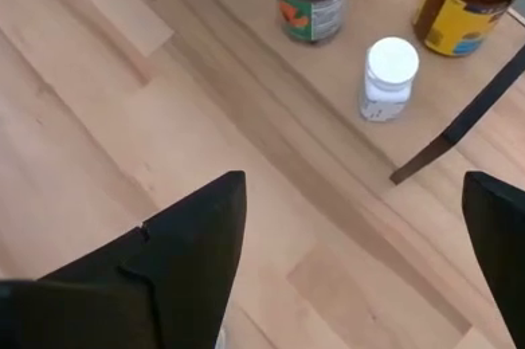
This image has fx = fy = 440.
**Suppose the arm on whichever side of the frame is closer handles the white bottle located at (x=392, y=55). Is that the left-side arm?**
no

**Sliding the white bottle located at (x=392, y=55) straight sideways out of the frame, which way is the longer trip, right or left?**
left

